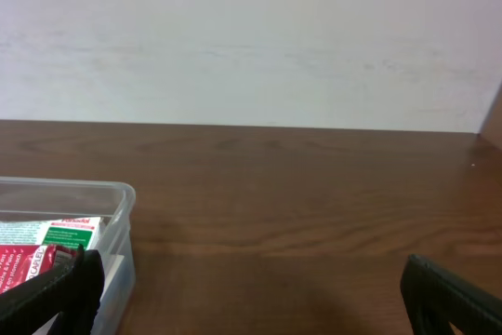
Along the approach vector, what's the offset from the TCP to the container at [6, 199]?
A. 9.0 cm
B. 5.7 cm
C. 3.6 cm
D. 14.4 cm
D.
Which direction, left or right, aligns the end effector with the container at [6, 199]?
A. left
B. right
A.
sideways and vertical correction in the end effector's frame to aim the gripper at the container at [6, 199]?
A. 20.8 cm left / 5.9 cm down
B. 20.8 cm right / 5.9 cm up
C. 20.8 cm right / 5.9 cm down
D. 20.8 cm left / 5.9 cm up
A.
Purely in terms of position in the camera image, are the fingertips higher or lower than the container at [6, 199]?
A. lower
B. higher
A.
